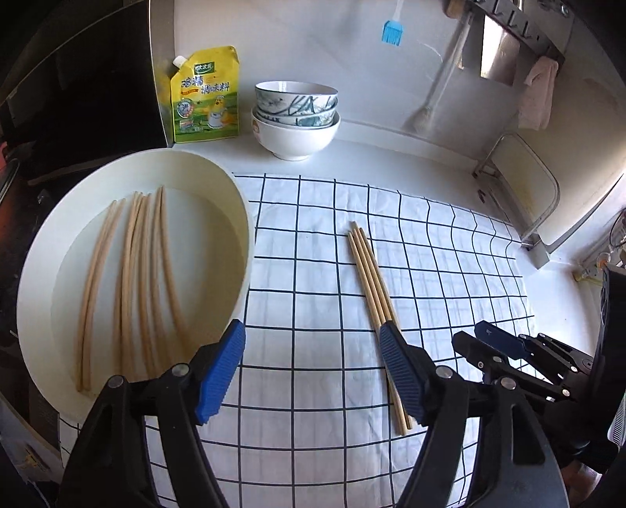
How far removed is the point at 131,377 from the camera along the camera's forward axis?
14.6cm

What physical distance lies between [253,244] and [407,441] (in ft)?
0.78

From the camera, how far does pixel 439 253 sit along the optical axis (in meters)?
0.30

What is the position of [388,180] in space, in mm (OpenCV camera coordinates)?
(128, -139, 376)

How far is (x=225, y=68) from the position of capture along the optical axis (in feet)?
0.92

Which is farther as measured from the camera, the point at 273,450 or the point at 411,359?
the point at 273,450

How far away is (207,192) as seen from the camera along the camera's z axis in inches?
9.74

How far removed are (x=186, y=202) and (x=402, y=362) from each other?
27.2 cm

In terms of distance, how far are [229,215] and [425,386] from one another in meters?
0.23

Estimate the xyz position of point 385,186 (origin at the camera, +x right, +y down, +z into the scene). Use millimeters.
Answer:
(120, -123, 366)

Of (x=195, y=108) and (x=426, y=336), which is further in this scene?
(x=195, y=108)

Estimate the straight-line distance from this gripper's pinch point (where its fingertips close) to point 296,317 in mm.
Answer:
102

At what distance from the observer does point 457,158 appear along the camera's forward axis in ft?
1.44

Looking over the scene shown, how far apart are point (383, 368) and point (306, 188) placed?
0.773 feet

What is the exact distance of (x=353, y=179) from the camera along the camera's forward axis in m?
0.36

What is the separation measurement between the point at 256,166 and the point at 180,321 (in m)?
0.26

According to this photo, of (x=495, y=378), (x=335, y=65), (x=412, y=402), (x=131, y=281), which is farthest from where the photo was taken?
(x=335, y=65)

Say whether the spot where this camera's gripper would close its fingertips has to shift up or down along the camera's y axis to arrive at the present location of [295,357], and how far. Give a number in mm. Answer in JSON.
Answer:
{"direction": "down", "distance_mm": 53}

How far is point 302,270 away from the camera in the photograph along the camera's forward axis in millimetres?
257

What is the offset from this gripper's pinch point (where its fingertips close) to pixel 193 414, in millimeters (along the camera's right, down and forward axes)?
(-39, 15, -71)

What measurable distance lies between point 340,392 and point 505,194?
566 mm

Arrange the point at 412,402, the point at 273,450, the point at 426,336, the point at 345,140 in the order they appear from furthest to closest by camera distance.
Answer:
the point at 345,140, the point at 426,336, the point at 273,450, the point at 412,402

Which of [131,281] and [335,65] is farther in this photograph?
[335,65]

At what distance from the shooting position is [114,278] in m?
0.19

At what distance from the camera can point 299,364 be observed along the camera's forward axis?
20.6 cm

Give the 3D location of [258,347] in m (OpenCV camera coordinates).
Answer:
(-0.050, 0.079, 0.208)

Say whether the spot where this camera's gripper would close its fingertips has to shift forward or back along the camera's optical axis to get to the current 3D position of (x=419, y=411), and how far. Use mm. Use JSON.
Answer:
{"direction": "back", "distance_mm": 65}
